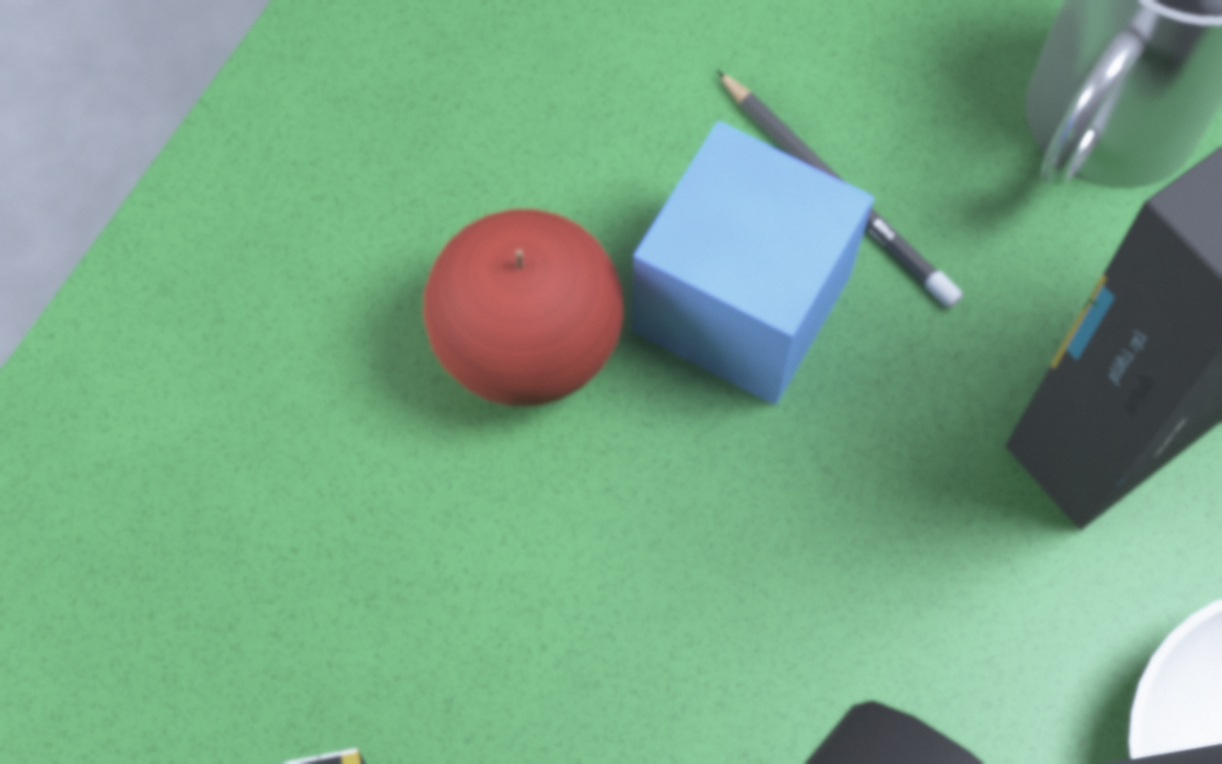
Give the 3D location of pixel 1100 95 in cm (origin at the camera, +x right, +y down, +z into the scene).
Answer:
(16.5, -9.7, 61.9)

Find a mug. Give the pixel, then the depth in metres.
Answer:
(1145,99), 0.651 metres

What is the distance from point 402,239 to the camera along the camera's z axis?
696 mm

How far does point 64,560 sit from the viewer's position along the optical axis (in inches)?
25.41

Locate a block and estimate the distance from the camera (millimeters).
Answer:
(747, 262), 626 millimeters

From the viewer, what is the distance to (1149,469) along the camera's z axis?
636 millimetres

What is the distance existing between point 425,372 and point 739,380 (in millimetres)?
115

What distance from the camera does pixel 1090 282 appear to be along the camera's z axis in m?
0.692

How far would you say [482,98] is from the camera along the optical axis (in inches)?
28.39

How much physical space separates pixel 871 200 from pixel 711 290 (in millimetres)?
66

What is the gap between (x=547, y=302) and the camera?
0.617m

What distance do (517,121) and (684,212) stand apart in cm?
11.3

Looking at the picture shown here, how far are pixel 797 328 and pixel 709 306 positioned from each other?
3.2cm

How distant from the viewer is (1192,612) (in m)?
0.641

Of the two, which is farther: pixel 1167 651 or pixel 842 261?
pixel 842 261

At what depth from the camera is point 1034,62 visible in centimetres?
73.0

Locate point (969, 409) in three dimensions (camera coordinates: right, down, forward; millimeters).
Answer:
(131, 10, 671)

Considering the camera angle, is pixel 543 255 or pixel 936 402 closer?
pixel 543 255

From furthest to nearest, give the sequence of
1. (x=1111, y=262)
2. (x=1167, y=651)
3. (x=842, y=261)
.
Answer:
(x=842, y=261) > (x=1167, y=651) > (x=1111, y=262)
